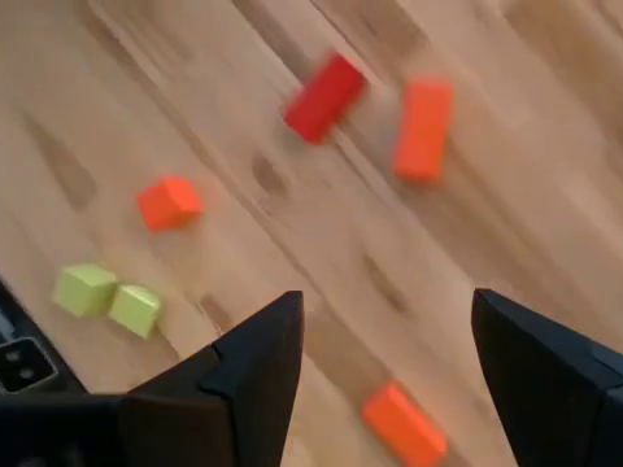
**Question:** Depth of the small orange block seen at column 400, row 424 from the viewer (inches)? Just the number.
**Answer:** 11.7

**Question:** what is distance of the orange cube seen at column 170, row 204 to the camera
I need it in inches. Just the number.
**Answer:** 12.7

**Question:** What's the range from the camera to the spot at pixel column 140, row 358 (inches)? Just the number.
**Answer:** 14.6

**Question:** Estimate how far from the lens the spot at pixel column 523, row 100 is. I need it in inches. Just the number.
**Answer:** 10.7

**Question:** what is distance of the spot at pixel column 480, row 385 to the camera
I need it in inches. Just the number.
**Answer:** 11.6

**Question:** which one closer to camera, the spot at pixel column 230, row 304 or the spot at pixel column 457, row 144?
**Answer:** spot at pixel column 457, row 144

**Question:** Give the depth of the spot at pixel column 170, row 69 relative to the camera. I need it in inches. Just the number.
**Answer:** 13.5

